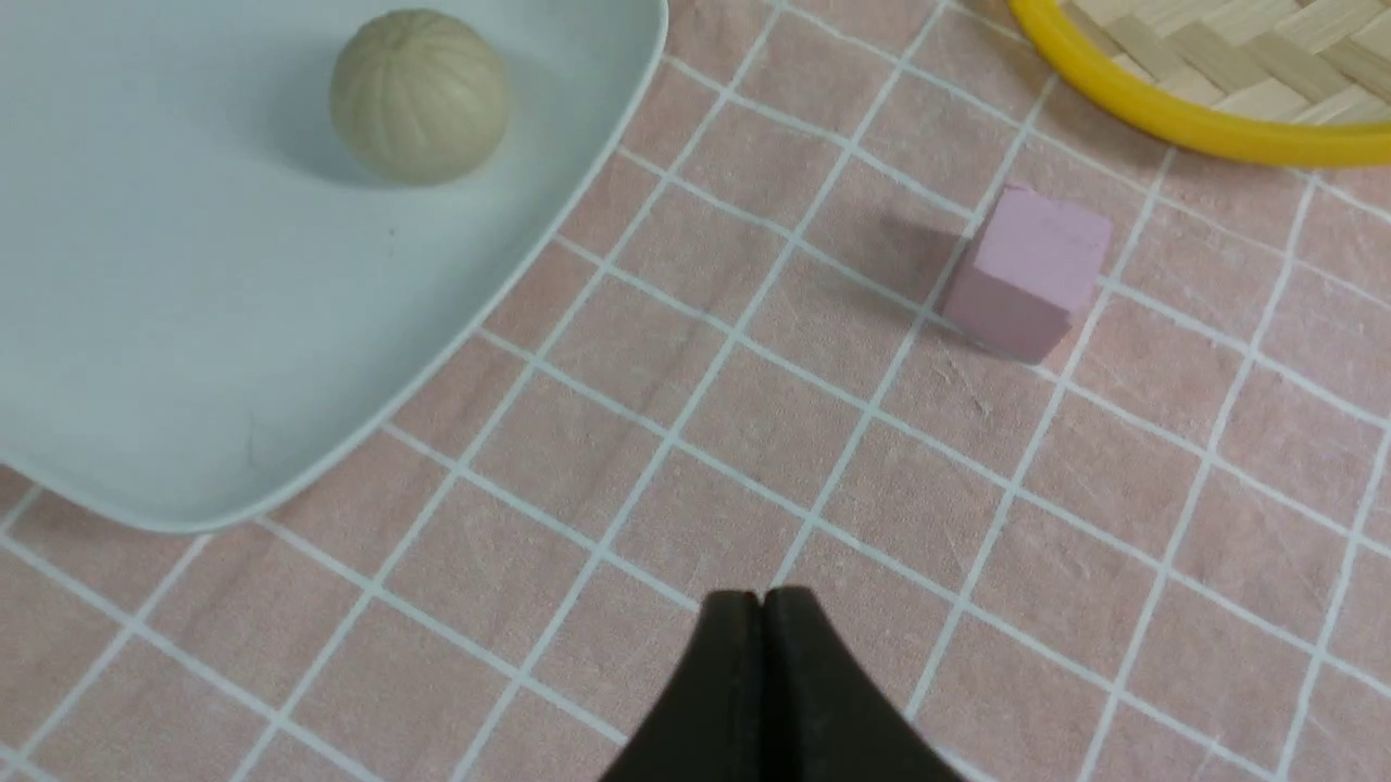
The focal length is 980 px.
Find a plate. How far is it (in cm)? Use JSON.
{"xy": [248, 291], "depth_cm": 30.3}
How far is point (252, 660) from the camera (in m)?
0.27
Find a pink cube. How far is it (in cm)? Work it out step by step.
Position in the image: (1022, 291)
Opposite edges: (995, 348), (1064, 202)
Size in the image = sqrt((1064 - 995)^2 + (348 - 202)^2) = 161 px
Real size ≈ 4.8 cm
Depth = focal length * real size / size in the image = 980 * 4.8 / 161 = 29.2 cm
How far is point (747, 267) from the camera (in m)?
0.32
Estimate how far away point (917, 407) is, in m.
0.31
